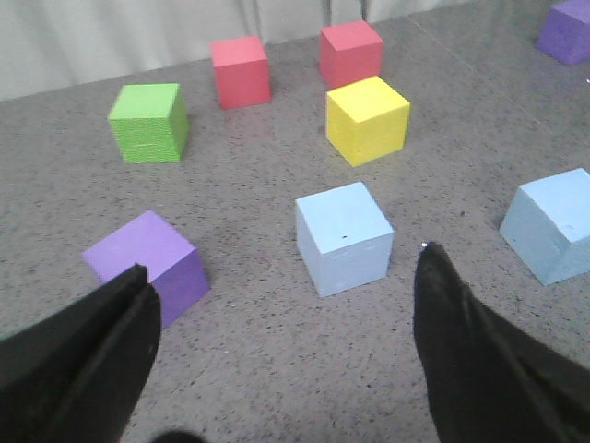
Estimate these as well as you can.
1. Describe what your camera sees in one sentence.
Colored cubes in purple, green, red, yellow and light blue are spread out on a speckled dark gray surface, with two dark gripper fingers in the foreground.
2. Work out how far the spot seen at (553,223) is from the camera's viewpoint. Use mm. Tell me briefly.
335 millimetres or so.
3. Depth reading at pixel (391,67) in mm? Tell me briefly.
Looks like 601 millimetres.
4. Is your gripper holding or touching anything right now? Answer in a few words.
No, it's empty.
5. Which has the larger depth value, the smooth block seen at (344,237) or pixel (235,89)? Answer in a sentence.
That would be pixel (235,89).
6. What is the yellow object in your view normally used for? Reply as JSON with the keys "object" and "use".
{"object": "yellow block", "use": "stacking, building or sorting"}
